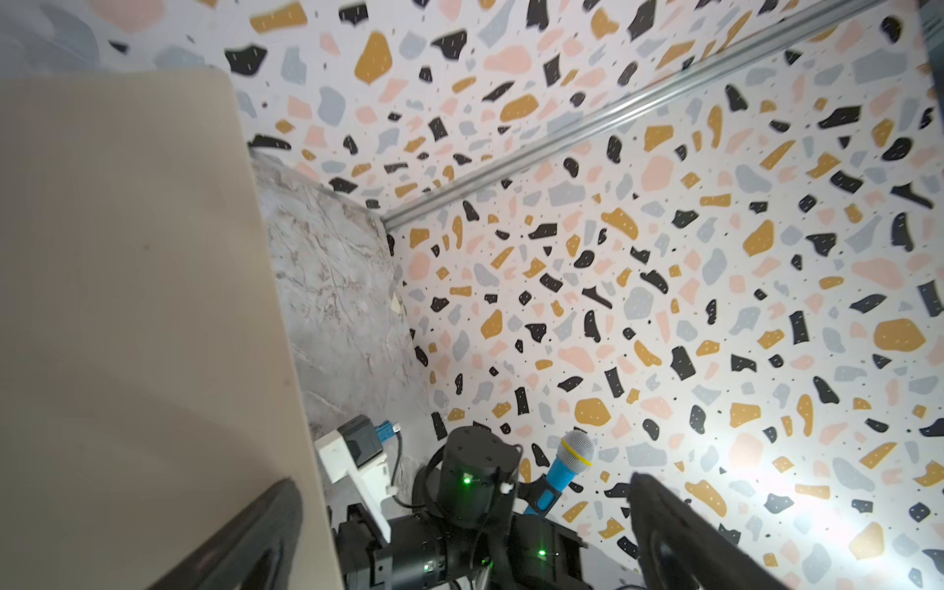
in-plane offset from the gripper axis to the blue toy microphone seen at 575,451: right 16.4 cm and down 29.9 cm
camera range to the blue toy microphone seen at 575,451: 48.1 cm
